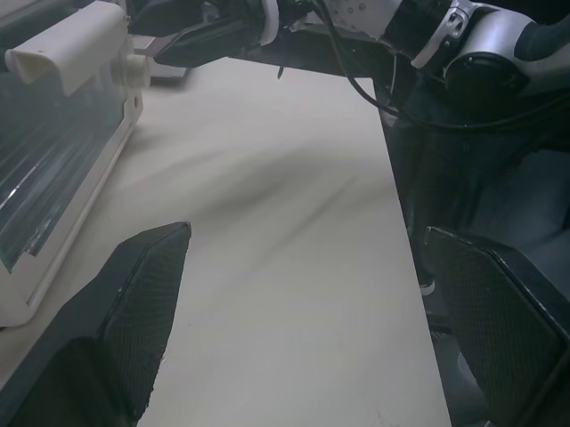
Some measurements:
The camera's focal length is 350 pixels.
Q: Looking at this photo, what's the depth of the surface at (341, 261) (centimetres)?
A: About 30.4cm.
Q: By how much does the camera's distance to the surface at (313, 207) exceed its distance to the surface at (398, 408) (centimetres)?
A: About 13.8cm.
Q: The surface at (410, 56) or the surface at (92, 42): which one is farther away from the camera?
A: The surface at (410, 56).
